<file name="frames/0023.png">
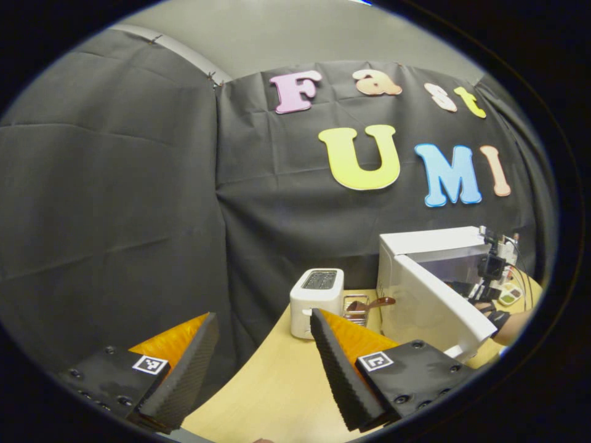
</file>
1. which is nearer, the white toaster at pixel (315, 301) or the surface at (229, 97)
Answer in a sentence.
That's the white toaster at pixel (315, 301).
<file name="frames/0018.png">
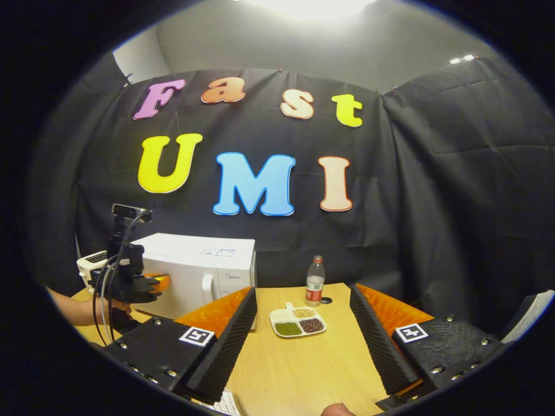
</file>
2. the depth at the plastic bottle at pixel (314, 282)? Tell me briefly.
Looks like 56.9 cm.
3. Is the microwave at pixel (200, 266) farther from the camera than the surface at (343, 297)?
no
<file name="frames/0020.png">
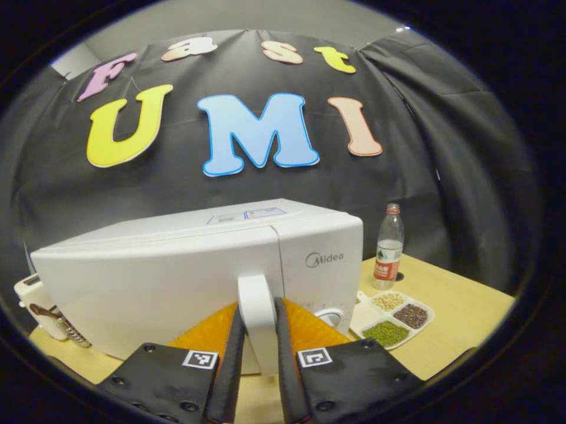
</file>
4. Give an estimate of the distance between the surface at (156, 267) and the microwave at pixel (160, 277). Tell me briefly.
Estimated: 1.1 cm.
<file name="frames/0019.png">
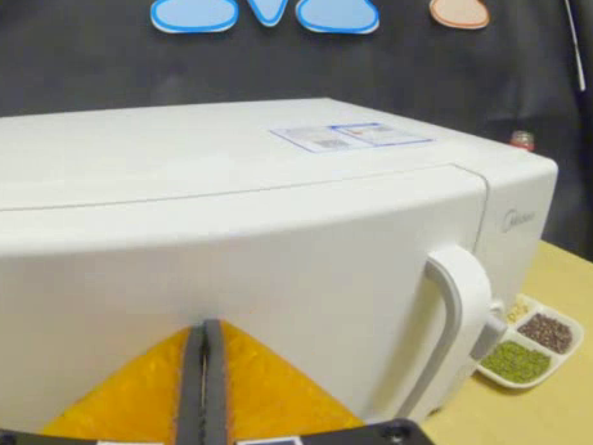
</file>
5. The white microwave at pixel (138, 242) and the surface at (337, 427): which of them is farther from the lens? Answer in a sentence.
The white microwave at pixel (138, 242) sits farther back.
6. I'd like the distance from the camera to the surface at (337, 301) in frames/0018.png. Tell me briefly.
Roughly 58.6 cm.
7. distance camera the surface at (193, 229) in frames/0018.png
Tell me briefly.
Somewhere near 74.1 cm.
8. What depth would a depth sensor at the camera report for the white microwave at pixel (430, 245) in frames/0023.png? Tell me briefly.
Roughly 47.1 cm.
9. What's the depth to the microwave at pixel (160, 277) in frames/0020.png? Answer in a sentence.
It's about 12.5 cm away.
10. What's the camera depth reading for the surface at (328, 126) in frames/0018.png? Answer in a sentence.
That's 84.1 cm.
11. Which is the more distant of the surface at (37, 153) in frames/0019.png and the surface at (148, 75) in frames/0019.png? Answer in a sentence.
The more distant is the surface at (148, 75) in frames/0019.png.
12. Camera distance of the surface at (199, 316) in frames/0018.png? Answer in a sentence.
Its depth is about 9.3 cm.
